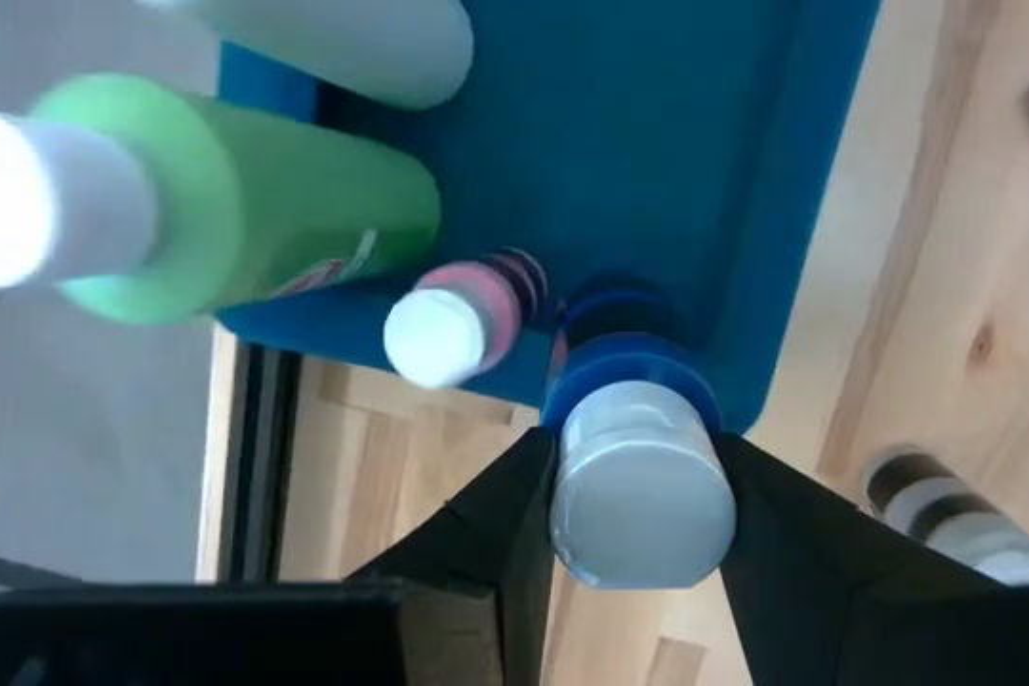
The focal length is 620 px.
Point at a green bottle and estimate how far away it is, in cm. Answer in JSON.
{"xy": [157, 199], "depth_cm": 11.5}
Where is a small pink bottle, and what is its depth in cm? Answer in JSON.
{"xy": [452, 324], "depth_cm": 15.8}
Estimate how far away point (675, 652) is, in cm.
28.7
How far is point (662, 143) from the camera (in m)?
0.241
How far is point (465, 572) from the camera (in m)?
0.060
